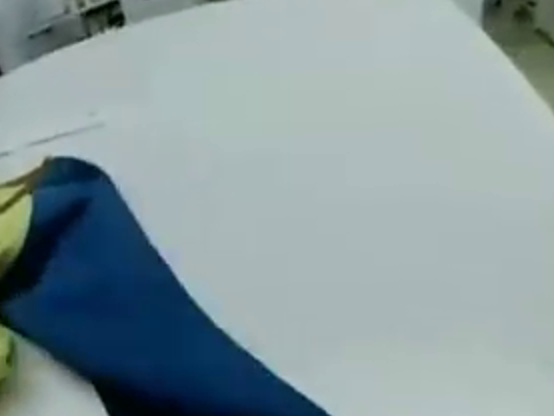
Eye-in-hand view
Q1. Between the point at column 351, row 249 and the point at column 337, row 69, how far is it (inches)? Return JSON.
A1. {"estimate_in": 10.9}

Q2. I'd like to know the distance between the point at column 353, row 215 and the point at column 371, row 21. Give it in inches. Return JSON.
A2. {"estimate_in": 17.8}

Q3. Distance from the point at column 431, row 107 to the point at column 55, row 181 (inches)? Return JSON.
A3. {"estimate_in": 12.9}

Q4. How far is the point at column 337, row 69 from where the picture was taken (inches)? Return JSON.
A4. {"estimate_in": 17.4}

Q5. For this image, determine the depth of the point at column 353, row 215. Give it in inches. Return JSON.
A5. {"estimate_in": 9.9}

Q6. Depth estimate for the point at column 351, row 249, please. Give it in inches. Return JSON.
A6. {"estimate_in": 9.0}

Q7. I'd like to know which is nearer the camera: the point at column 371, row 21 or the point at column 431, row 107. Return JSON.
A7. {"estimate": "point at column 431, row 107"}

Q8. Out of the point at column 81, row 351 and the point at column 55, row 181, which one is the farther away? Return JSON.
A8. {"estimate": "point at column 55, row 181"}

